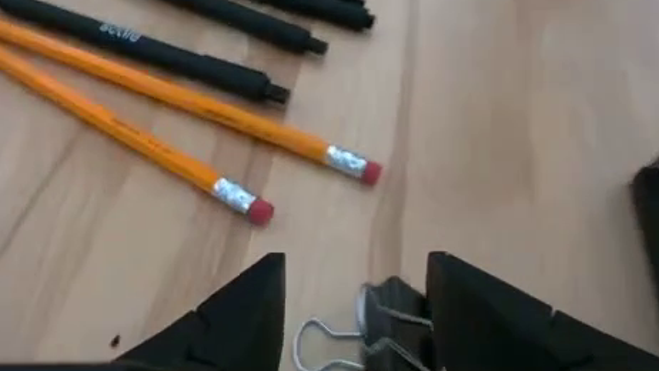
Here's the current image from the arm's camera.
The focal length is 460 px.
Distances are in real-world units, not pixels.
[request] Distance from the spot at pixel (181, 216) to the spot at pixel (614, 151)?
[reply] ~16.2 centimetres.
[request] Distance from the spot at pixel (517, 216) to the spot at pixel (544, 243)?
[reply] ~1.2 centimetres.
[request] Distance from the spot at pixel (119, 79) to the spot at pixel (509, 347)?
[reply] ~16.4 centimetres.
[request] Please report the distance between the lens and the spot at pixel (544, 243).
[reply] ~15.4 centimetres.
